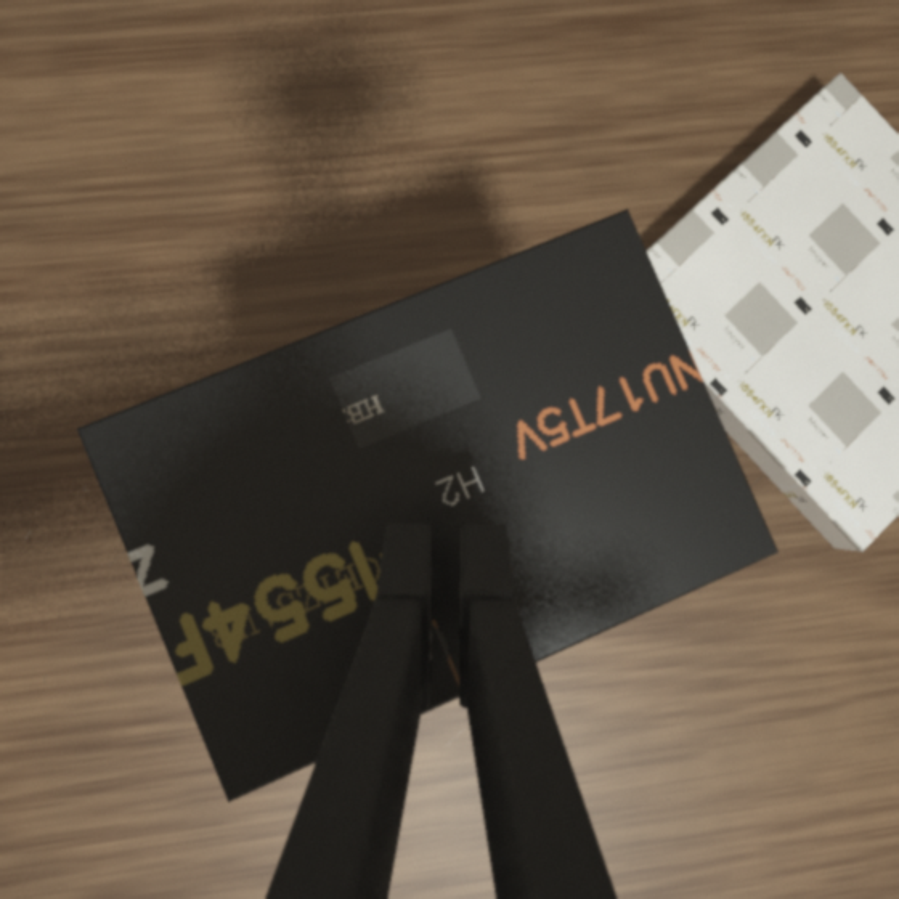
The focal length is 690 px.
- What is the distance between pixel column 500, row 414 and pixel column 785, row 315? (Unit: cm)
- 23.8 cm
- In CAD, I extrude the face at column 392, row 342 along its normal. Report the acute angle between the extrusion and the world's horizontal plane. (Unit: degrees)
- 90°
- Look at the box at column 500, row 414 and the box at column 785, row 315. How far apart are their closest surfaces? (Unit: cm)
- 5.9 cm
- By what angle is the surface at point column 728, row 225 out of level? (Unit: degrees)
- 0°
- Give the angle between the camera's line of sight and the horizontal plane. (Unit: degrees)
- 85°
